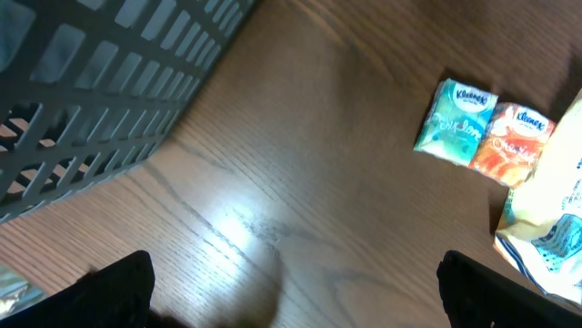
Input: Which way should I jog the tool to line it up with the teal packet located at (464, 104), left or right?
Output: right
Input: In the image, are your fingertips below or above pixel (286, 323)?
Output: above
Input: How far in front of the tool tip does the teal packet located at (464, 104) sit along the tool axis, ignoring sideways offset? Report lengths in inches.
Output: 8.2 inches
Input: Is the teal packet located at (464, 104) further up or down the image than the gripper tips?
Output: up
